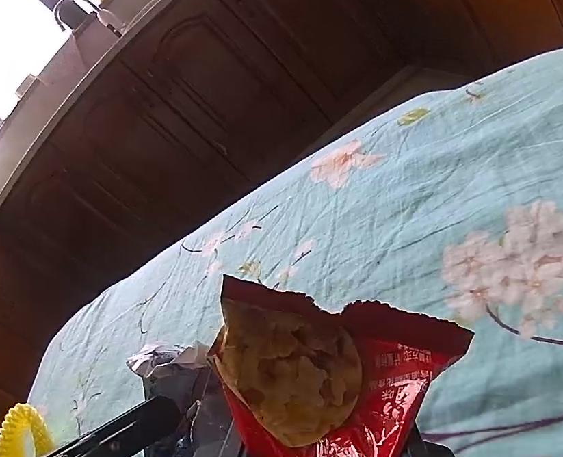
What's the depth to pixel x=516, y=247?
Approximately 161mm.
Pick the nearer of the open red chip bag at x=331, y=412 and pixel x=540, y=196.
Should be the open red chip bag at x=331, y=412.
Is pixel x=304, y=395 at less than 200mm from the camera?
yes
